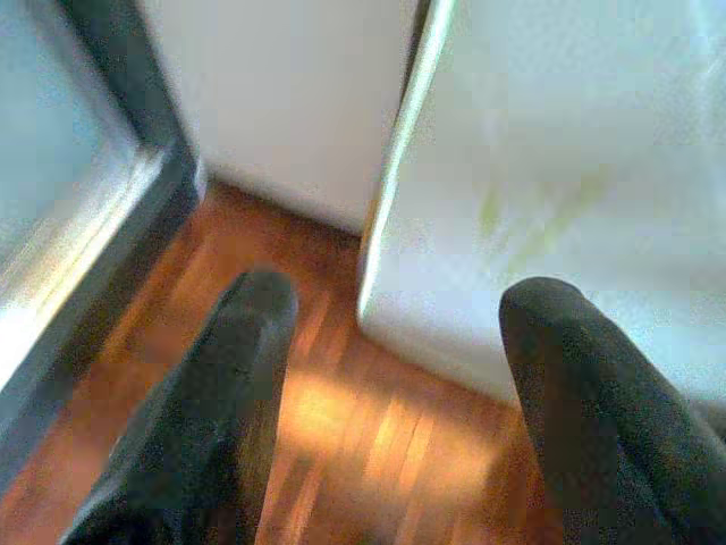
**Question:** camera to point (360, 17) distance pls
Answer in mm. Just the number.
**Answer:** 365

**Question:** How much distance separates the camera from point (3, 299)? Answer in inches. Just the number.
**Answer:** 23.9

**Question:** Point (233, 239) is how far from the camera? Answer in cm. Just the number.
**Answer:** 80.2

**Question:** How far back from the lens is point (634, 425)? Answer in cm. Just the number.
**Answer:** 6.1

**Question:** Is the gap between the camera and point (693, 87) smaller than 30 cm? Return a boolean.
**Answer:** True

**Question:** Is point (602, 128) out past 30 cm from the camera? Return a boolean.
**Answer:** False

